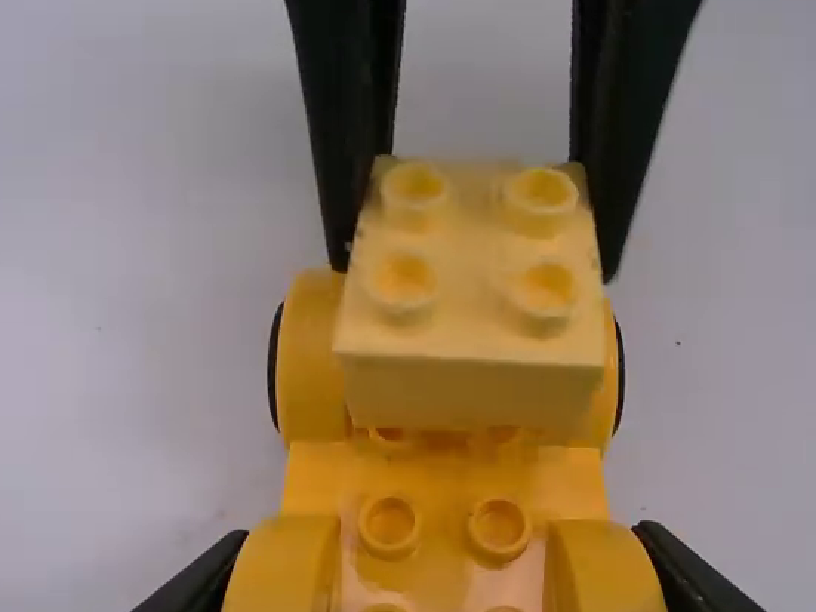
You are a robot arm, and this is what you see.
**Question:** What's the left/right, up/down, in/out move that gets the jaws onto the yellow chassis seen at x=442, y=483 in cm? Number only. Count right and up and forward as positive.
**Answer:** +0.0, +1.3, +0.3

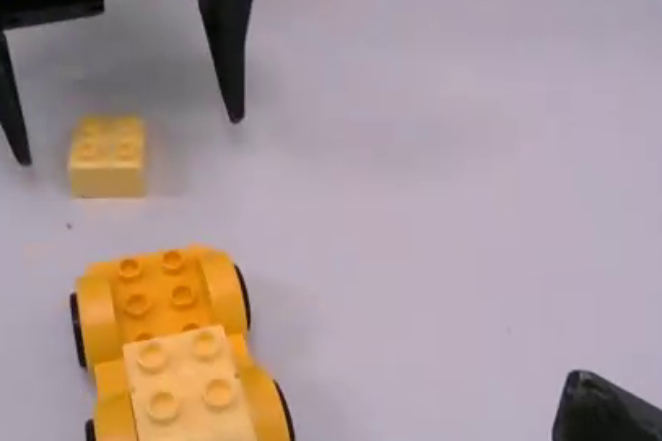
**Question:** What's the left/right, up/down, in/out move that gets the jaws onto the pale block seen at x=195, y=423 in cm? Number only. Use signs: + is right and up and forward.
**Answer:** -1.4, -6.6, +5.9

